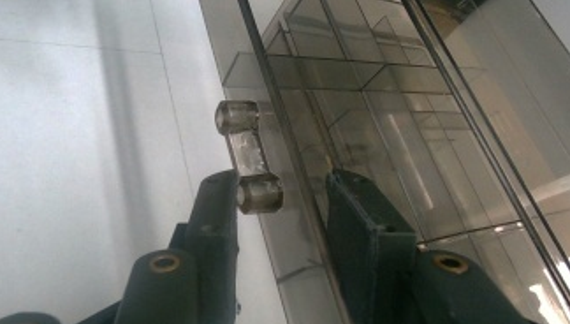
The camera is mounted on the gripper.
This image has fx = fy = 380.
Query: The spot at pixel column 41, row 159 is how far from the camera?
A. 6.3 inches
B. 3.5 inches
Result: A. 6.3 inches
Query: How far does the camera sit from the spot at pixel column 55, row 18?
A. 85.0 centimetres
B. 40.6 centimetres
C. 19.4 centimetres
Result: C. 19.4 centimetres
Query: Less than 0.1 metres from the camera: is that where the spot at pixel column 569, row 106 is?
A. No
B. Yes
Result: A. No
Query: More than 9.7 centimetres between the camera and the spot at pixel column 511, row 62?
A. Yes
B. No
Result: A. Yes
